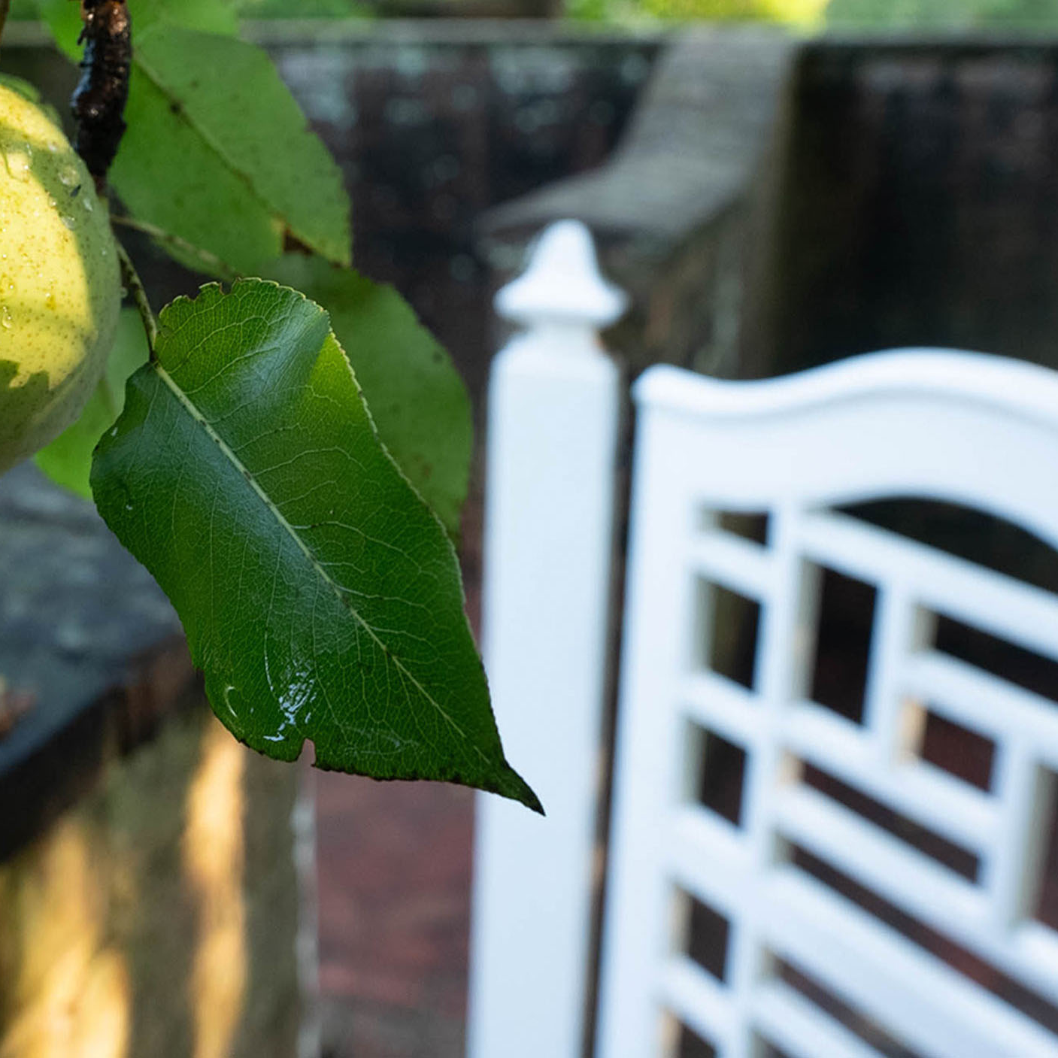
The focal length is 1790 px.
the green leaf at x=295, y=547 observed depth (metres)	0.261
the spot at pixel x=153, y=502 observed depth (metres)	0.270
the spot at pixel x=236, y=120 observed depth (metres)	0.341
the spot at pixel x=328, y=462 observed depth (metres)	0.257
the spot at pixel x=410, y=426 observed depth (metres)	0.352
